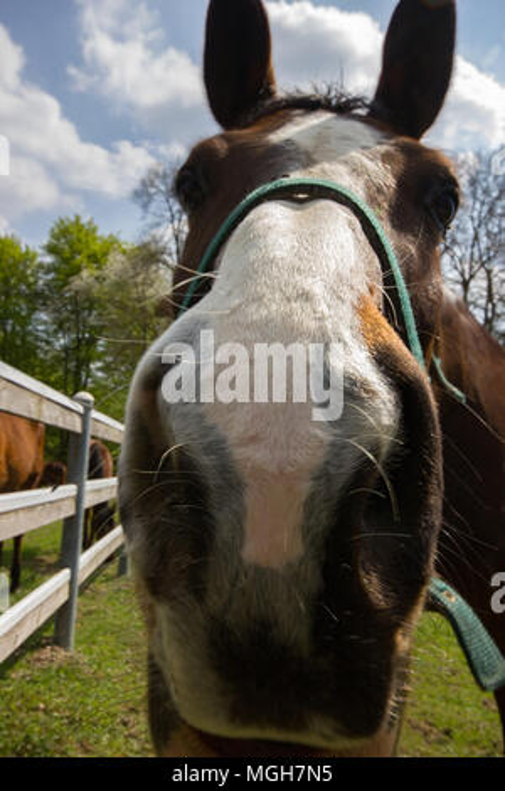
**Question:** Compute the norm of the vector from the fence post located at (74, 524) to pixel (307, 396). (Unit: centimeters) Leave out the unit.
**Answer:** 249.1

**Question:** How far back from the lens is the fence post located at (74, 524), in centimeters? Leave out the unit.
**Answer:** 327.3

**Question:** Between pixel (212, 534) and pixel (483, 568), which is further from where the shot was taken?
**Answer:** pixel (483, 568)

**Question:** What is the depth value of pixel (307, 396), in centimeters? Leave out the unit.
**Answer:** 108.3

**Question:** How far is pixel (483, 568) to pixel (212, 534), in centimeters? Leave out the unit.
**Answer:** 130.8

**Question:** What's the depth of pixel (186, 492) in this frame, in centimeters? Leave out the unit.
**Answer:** 111.9

